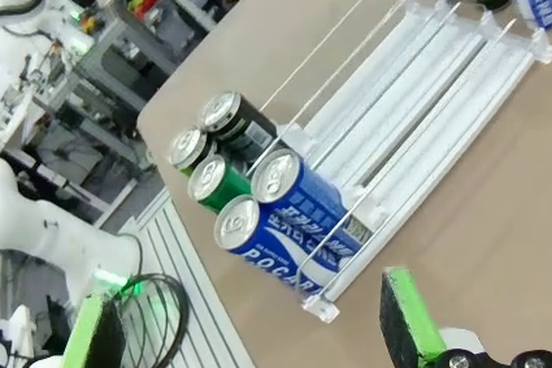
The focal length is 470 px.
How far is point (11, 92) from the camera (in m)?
2.41
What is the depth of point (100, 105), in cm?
280.4
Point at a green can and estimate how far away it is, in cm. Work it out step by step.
Pixel: (214, 184)
Edge pixels: (202, 203), (233, 168)
Apparent size = sqrt((233 - 202)^2 + (203 - 168)^2) = 47 px
True size: about 4.6 cm
Distance = focal length * true size / apparent size = 470 * 4.6 / 47 = 46.0 cm
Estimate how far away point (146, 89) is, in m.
2.78
